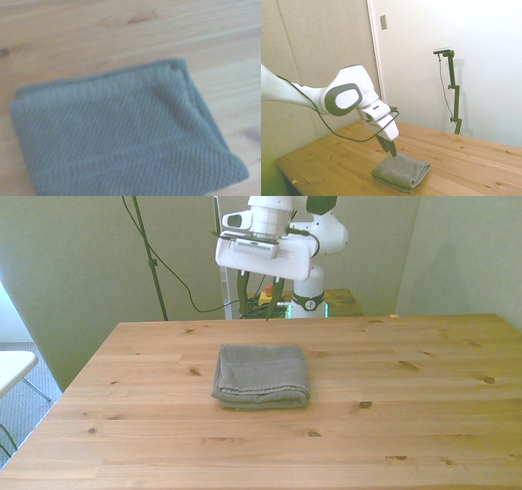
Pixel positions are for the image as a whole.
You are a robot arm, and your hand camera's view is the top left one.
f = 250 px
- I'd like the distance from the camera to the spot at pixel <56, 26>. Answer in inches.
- about 14.0 inches
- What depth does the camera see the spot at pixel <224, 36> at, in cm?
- about 38.0 centimeters
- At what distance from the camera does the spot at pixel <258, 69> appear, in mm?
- about 370 millimeters
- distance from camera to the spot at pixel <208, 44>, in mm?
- about 373 millimeters
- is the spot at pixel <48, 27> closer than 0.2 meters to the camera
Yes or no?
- no
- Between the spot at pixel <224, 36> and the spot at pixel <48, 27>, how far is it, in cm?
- about 26.2 centimeters
